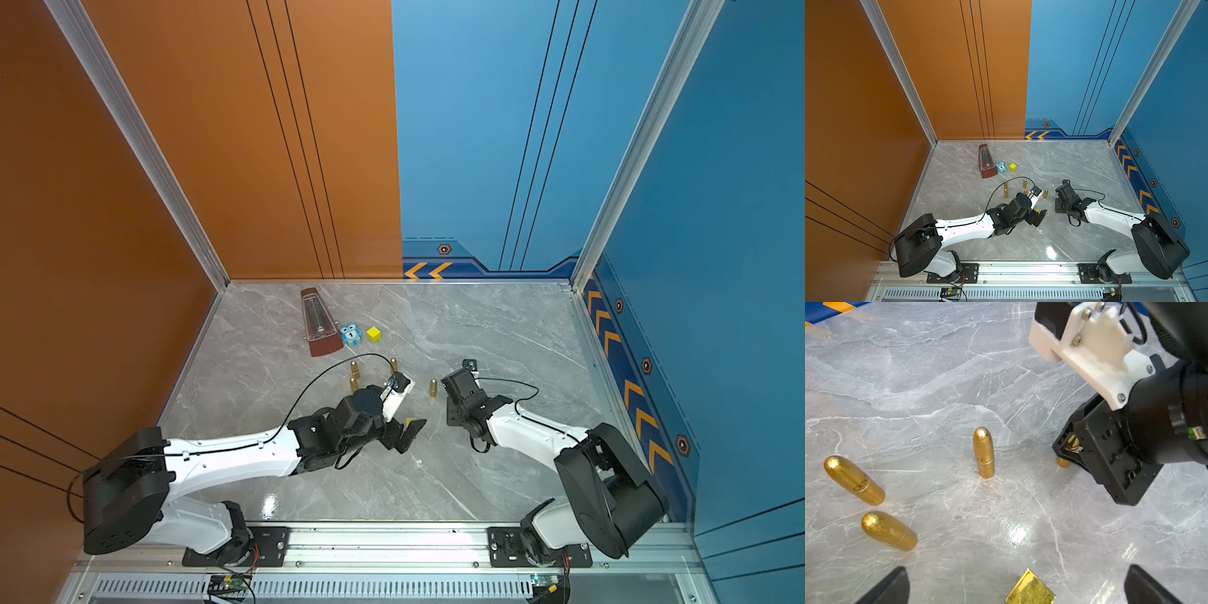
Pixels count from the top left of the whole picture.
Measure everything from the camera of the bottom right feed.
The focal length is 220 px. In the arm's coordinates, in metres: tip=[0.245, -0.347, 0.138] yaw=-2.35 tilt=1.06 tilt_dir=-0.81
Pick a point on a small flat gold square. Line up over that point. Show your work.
Small flat gold square: at (1031, 599)
Spot straight below the gripper: (1014, 586)
Error right in the picture ≈ 0.011 m
Error up in the picture ≈ -0.006 m
Picture right, in the arm's axes = (cos(yaw), sin(yaw)) = (cos(-2.35), sin(-2.35)) = (-0.703, -0.711)
Picture up, in the arm's axes = (-sin(yaw), cos(yaw)) = (0.711, -0.703)
Move = error right × picture right + error up × picture up = 0.011 × (-0.703, -0.711) + (-0.006) × (0.711, -0.703) = (-0.012, -0.004) m
Goal = tip + move = (0.245, -0.347) + (-0.012, -0.004) = (0.233, -0.351) m
Length of the move = √((-0.012)² + (-0.004)²) = 0.013 m
Lined up before moving (within 0.02 m)? 0.013 < 0.02, so yes
